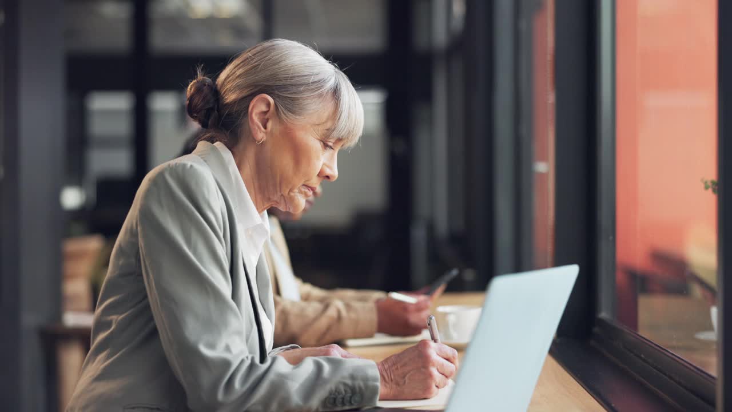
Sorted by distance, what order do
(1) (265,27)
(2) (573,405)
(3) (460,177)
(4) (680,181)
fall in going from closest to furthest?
(2) (573,405), (4) (680,181), (3) (460,177), (1) (265,27)

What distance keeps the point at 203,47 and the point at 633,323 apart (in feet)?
16.3

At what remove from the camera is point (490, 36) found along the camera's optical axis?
11.2ft

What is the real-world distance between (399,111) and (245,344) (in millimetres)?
4869

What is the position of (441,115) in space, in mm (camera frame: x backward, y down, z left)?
(-5844, -747, -628)

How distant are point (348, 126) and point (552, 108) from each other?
779mm

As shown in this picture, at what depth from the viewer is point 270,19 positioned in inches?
230

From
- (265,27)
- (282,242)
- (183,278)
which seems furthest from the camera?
(265,27)

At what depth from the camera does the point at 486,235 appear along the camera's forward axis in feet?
11.2

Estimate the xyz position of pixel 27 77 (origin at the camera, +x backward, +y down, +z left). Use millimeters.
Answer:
(-2820, -514, 1355)

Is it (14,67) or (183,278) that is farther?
(14,67)

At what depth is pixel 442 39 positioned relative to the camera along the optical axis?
223 inches

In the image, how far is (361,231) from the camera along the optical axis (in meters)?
5.89

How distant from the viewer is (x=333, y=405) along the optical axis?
110 cm

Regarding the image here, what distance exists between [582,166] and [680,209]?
0.33 meters

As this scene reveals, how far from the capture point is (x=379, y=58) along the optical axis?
19.4 feet

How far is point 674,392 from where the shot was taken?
1275 millimetres

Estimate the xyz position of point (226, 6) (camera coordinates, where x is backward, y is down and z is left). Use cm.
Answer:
(-588, -166, 117)

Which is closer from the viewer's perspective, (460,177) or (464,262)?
(464,262)

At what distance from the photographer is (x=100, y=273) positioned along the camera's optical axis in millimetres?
5121

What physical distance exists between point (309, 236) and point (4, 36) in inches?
131

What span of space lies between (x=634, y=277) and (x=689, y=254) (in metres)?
0.25

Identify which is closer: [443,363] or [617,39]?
[443,363]
